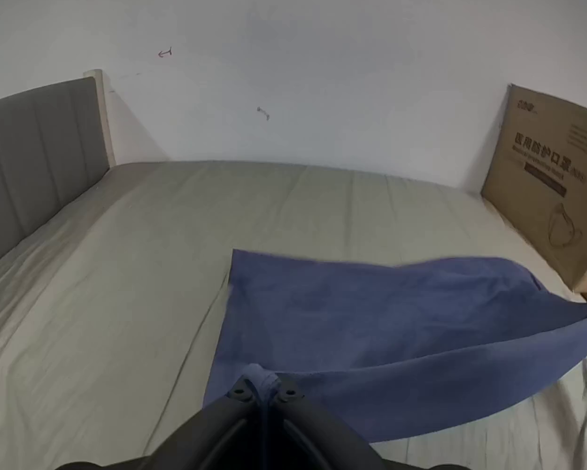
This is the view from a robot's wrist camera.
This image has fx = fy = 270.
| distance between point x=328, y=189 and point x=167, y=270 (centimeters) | 49 |
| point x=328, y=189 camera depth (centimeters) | 73 |
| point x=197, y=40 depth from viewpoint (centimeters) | 68 |
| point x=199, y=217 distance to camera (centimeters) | 54 |
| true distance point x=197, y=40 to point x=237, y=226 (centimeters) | 67 |
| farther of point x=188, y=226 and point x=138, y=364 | point x=188, y=226 |
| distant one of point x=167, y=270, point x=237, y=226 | point x=237, y=226 |
